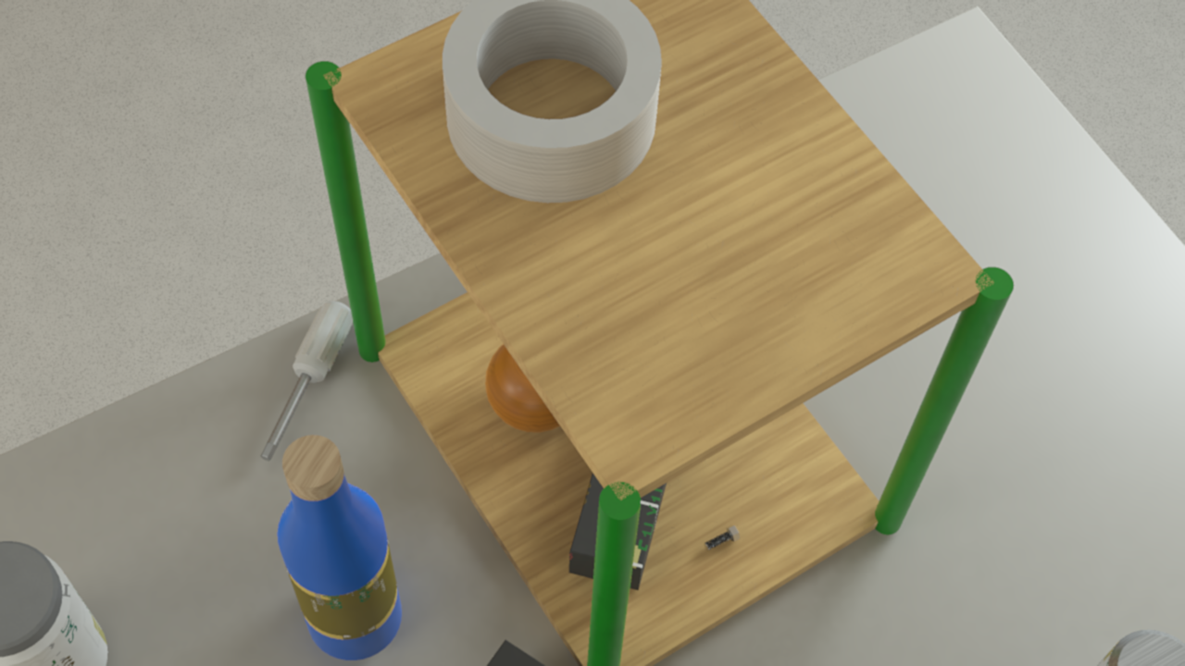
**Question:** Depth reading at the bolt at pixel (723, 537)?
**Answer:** approx. 1087mm

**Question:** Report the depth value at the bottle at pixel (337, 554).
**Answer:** approx. 927mm

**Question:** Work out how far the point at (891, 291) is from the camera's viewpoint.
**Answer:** approx. 845mm

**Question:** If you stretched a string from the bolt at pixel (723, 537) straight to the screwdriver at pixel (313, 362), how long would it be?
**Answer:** approx. 298mm

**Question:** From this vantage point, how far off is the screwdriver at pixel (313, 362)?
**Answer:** approx. 1136mm

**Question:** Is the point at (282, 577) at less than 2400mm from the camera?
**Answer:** yes

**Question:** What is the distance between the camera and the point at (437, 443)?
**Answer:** approx. 1123mm

